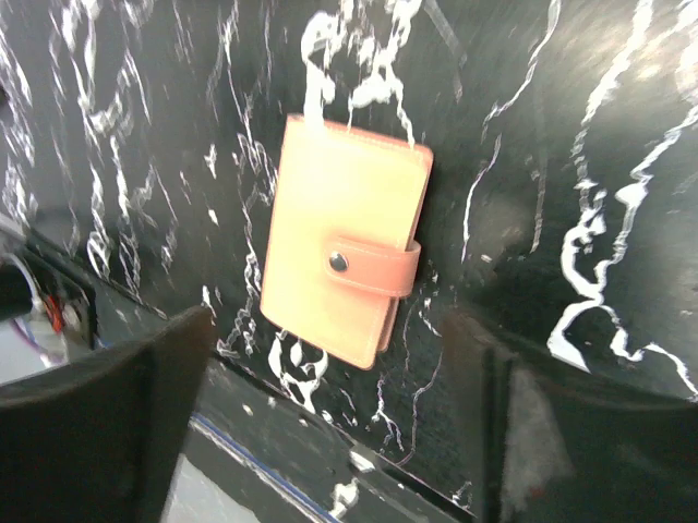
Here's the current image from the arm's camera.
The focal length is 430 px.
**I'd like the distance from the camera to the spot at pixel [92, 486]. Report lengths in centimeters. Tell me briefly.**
Depth: 7.8cm.

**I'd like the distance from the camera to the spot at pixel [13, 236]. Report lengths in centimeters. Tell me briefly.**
Depth: 44.0cm.

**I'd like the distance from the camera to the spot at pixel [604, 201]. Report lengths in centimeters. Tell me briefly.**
Depth: 15.4cm.

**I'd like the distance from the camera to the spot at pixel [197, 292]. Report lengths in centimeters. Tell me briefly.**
Depth: 29.6cm.

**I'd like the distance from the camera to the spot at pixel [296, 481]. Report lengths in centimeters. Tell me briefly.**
Depth: 29.8cm.

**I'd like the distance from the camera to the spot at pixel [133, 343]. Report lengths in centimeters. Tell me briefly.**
Depth: 10.3cm.

